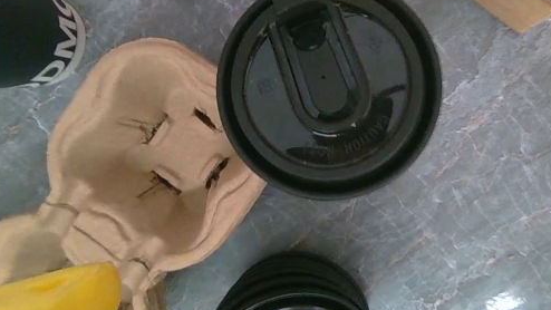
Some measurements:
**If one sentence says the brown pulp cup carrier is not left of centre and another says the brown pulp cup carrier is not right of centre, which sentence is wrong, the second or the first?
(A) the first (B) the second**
(A)

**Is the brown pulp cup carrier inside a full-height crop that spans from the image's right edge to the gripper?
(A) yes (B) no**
(B)

